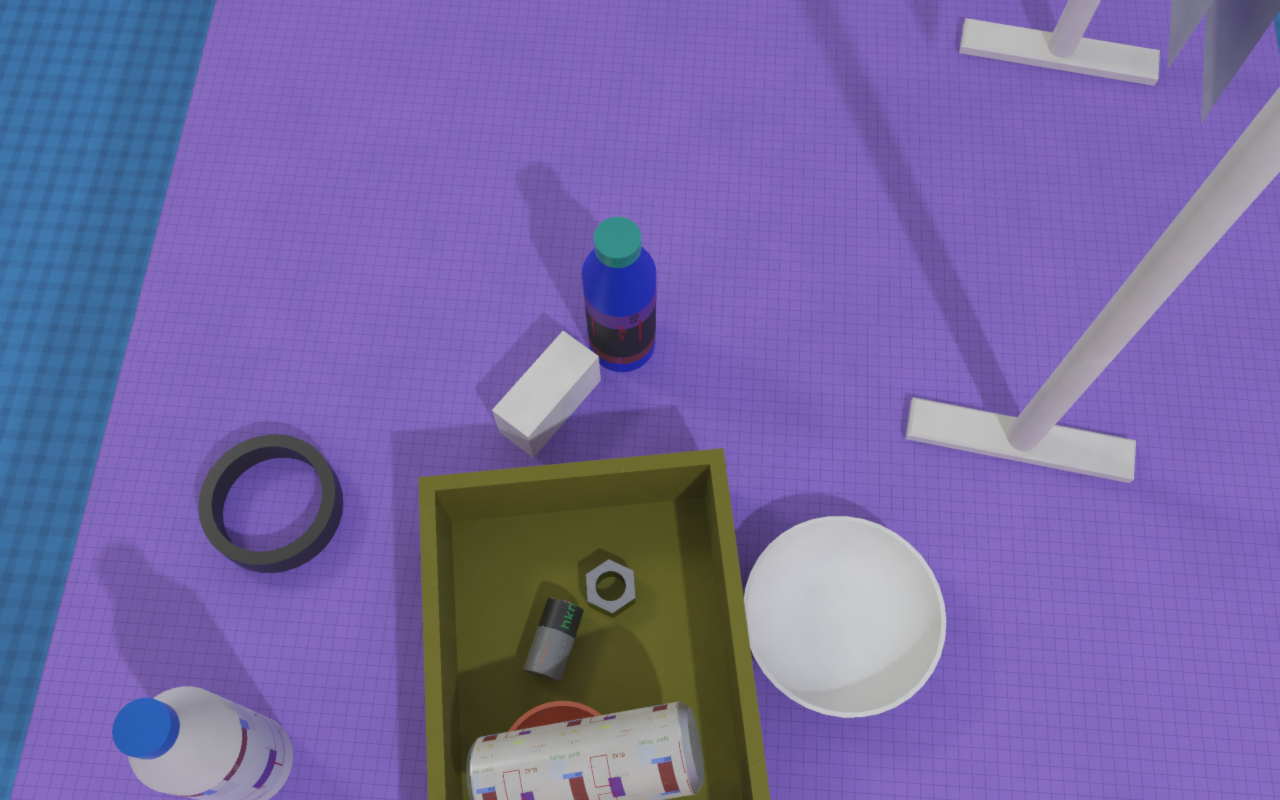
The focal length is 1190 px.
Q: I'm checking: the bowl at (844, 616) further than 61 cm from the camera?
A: yes
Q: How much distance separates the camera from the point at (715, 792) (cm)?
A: It's about 76.5 cm away.
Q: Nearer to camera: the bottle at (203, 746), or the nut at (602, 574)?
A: The bottle is closest.
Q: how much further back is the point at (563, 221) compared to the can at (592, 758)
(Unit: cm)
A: Approximately 24.9 cm.
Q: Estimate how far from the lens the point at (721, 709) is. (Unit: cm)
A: 78.5 cm.
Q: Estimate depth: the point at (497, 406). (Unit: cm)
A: Estimated at 82.5 cm.
